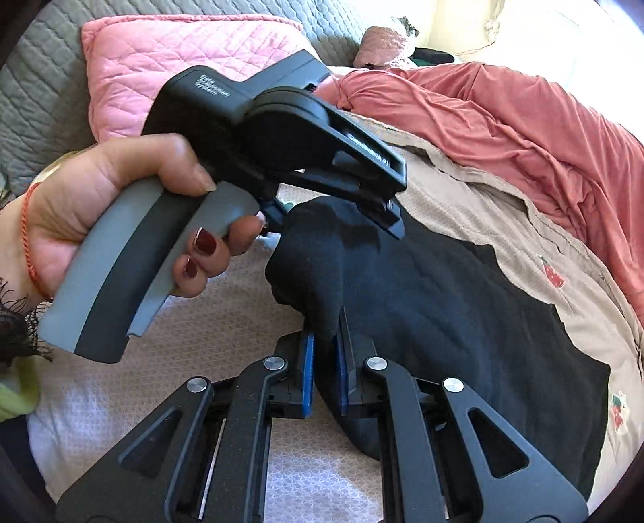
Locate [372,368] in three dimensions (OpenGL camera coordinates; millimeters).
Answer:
(17, -37, -75)

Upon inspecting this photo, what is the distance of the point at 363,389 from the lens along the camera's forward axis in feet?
0.232

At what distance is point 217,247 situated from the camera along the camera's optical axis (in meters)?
0.102

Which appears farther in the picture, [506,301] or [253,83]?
[506,301]

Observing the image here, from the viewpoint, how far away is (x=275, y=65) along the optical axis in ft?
0.337

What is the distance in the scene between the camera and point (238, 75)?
0.440 meters

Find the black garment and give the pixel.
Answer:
(443, 306)

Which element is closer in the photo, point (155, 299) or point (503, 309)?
point (155, 299)

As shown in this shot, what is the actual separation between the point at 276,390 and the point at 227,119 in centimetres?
9.7

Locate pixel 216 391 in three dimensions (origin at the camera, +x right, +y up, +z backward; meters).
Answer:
(-0.035, -0.045, -0.069)

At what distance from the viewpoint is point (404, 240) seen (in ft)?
0.704

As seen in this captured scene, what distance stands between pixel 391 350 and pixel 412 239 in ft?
0.379

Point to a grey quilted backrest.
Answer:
(36, 93)

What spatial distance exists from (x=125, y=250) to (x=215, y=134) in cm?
5.7

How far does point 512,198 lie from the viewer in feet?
1.184

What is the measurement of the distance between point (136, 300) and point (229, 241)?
52 mm

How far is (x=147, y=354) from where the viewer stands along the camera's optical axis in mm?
126

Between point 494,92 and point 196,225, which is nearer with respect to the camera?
point 196,225

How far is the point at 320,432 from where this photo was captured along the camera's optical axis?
117 mm
